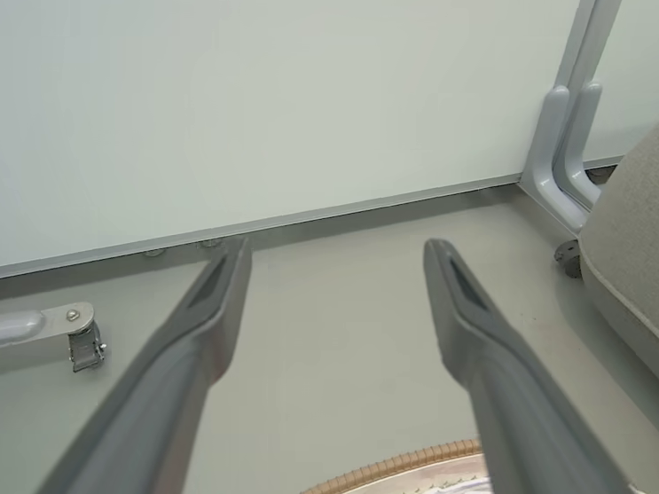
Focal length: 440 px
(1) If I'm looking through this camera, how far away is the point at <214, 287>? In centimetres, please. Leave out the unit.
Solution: 8.9
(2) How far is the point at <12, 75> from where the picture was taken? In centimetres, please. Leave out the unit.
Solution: 43.5
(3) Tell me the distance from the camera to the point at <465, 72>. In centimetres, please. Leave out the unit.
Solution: 59.3
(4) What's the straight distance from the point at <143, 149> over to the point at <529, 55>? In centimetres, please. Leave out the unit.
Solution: 54.3
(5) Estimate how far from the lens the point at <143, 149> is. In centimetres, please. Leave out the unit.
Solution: 53.0
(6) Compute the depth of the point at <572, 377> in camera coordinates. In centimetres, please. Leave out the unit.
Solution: 55.3
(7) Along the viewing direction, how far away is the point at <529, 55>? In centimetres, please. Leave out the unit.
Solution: 60.5
